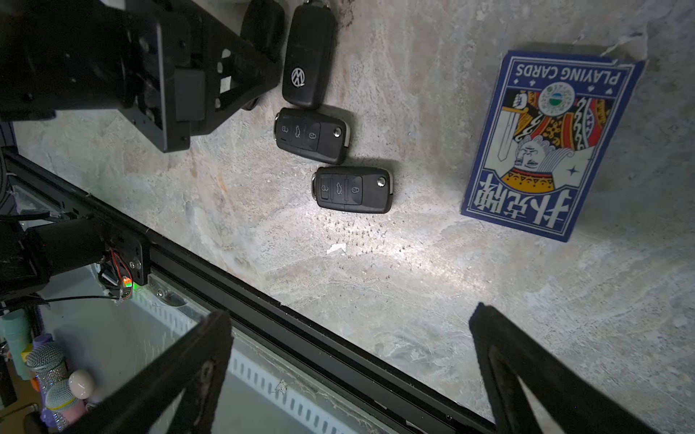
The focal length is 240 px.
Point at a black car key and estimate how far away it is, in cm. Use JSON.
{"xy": [346, 188], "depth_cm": 19.3}
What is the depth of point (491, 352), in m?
0.09
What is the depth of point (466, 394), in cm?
19.5
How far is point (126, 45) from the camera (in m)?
0.14
